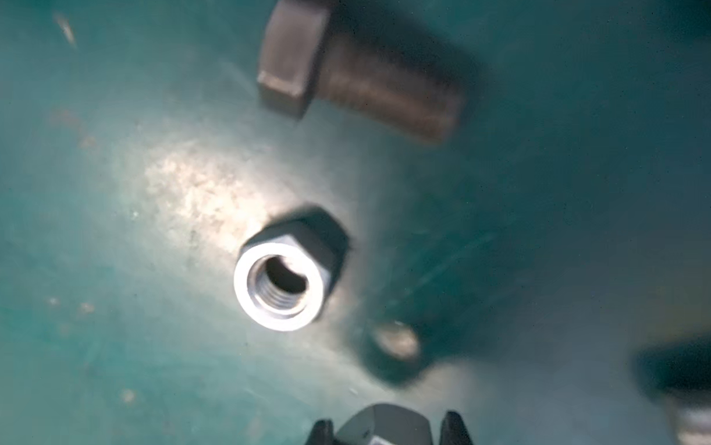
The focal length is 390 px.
Q1. Along the viewing direction, how far away is the surface at (451, 312) in centimetres?
A1. 10.5 cm

Q2. the depth at the silver nut located at (283, 282) in centimetres?
A2. 10.7 cm

Q3. Distance from camera to the surface at (297, 107): does it exceed 20 cm? (yes/no)
A3. no

Q4. Please report the distance between the lens and the surface at (234, 193). Report lengths in centimetres.
A4. 10.5 cm

Q5. Along the viewing direction, how far away is the surface at (605, 6) in centimetres?
A5. 8.4 cm

Q6. Find which of the surface at (621, 56) and the surface at (373, 322) lies farther from the camera.
A6. the surface at (373, 322)

